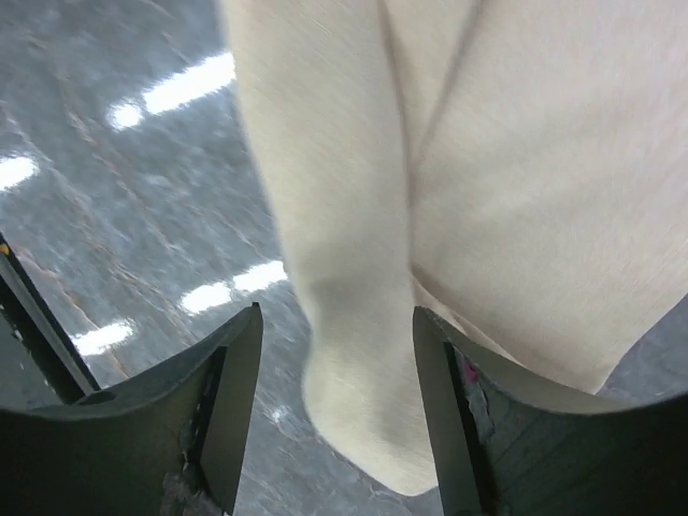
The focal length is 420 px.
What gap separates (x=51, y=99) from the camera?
7.21 inches

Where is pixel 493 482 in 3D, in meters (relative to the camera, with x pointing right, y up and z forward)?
(0.027, -0.039, 0.074)

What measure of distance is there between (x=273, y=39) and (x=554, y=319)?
0.587 ft

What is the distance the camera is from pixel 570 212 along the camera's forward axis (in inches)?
7.43

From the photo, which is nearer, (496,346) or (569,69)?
(569,69)

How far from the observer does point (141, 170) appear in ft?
0.627

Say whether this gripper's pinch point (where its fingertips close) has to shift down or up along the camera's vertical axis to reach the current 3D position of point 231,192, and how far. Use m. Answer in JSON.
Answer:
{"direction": "up", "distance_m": 0.051}

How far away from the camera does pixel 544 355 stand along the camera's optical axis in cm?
21.1

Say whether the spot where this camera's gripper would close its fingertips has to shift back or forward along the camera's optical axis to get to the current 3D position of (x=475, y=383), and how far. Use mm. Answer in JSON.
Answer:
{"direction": "back", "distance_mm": 66}

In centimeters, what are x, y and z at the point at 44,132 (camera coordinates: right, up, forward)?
(-13.4, 5.7, 18.8)

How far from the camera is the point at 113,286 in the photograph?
0.209m

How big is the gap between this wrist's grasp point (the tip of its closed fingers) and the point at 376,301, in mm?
37

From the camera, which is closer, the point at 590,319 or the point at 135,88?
the point at 135,88

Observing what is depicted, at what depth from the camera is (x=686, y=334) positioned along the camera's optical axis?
0.205m

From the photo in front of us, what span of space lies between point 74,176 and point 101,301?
0.206 ft

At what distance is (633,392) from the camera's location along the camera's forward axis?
21.6cm

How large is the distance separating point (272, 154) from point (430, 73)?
2.91 inches

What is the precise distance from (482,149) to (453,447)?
0.129 metres

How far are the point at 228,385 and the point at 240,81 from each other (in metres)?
0.117

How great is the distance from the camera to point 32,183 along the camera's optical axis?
195 millimetres

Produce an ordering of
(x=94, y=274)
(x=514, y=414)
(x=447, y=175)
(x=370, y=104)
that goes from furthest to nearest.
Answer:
1. (x=94, y=274)
2. (x=447, y=175)
3. (x=370, y=104)
4. (x=514, y=414)

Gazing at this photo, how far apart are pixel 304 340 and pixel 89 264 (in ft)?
0.371

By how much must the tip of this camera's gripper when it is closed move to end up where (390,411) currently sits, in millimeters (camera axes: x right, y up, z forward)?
(23, -47, 36)

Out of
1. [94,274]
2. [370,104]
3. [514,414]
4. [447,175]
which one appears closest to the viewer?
[514,414]

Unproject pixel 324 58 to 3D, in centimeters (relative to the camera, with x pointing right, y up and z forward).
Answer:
(-0.7, 7.7, 16.0)

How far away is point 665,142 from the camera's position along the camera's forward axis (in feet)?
0.583

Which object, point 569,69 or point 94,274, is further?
point 94,274
